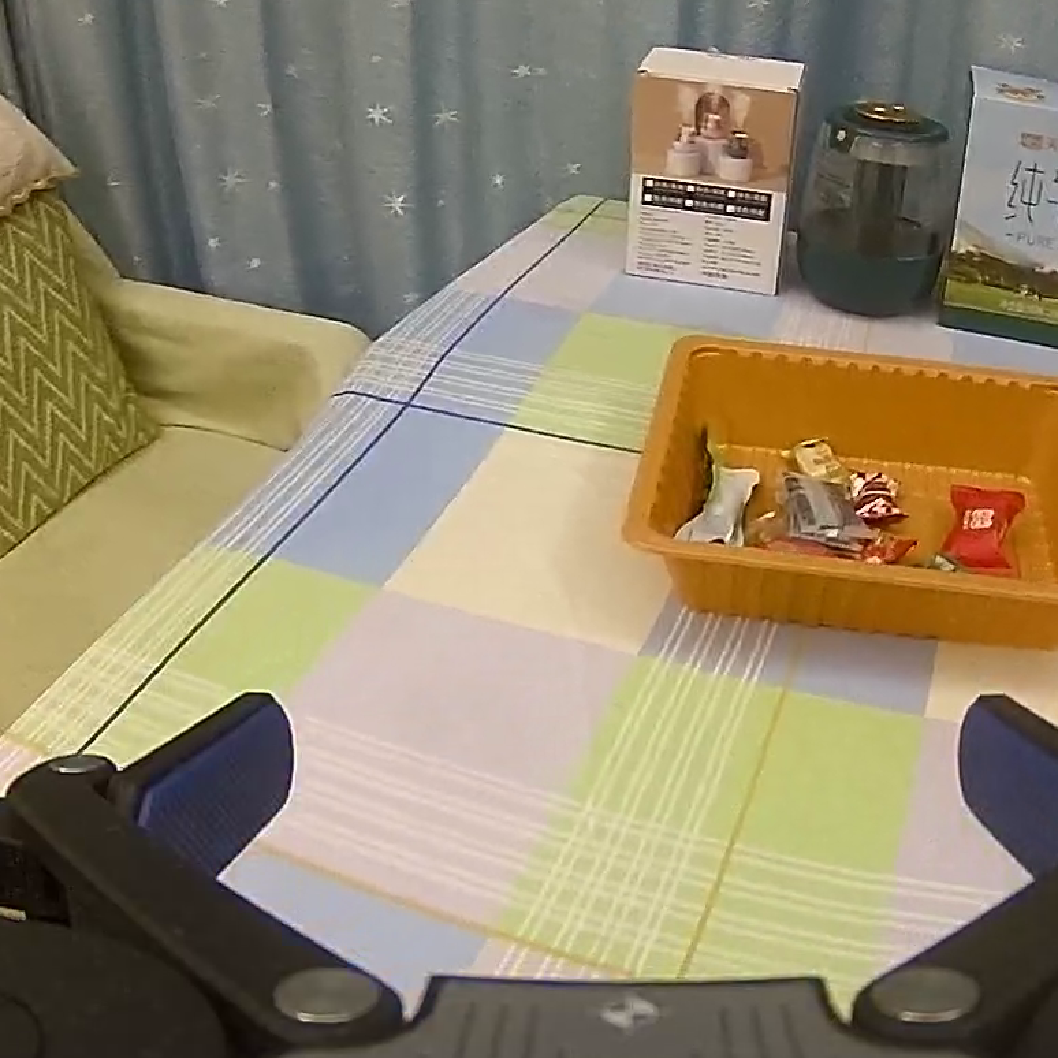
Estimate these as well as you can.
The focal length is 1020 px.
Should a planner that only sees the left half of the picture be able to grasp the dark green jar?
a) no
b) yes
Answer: a
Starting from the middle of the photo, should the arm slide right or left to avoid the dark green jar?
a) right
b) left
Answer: b
